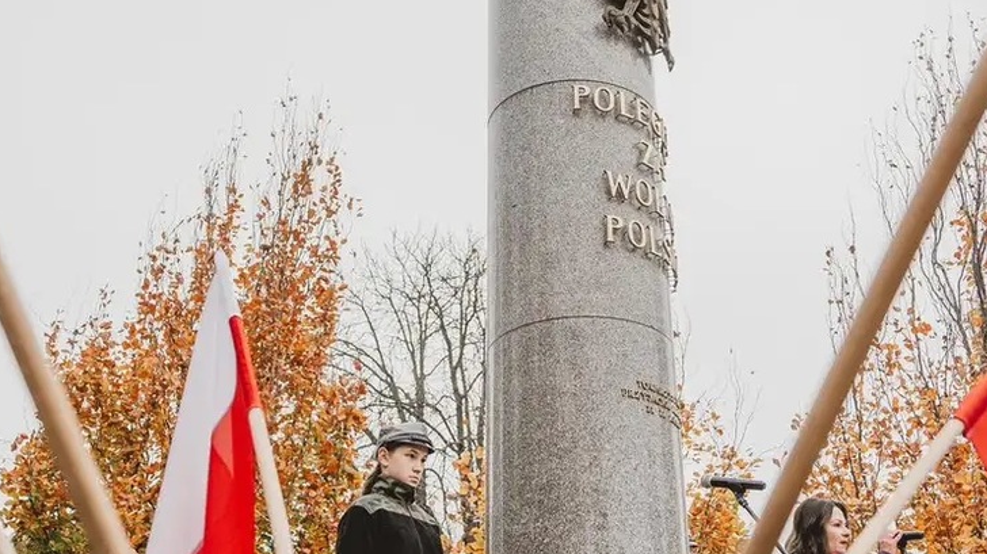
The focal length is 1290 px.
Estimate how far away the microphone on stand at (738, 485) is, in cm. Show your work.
Opposite edges: (703, 482), (766, 487)
Physical size ≈ 22.2 cm
Size in pixels = √((766 - 703)² + (487 - 482)²) = 63 px
Depth = focal length × physical size / size in pixels = 1290 × 22.2 / 63 = 454.6 cm
